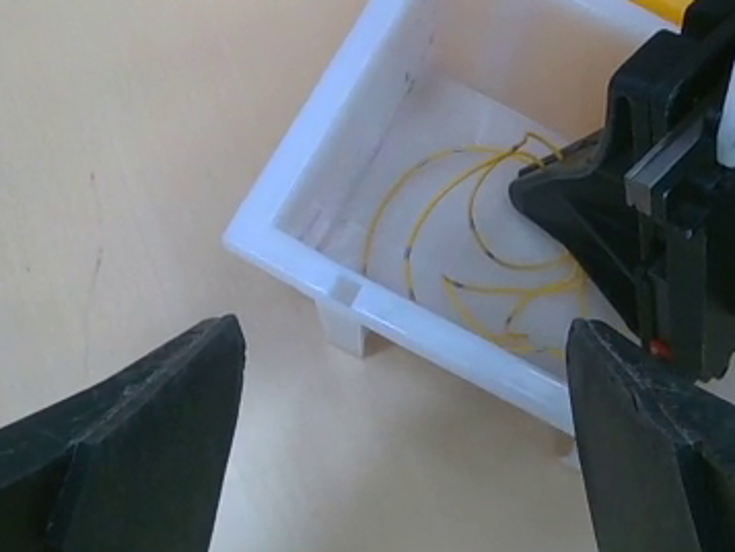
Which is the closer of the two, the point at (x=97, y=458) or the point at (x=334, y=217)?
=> the point at (x=97, y=458)
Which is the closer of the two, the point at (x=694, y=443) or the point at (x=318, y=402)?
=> the point at (x=694, y=443)
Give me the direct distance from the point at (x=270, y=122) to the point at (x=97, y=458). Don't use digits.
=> nine inches
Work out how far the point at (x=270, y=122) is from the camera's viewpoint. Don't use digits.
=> twelve inches
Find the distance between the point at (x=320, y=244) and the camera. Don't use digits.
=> eleven inches
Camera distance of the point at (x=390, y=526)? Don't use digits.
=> eleven inches
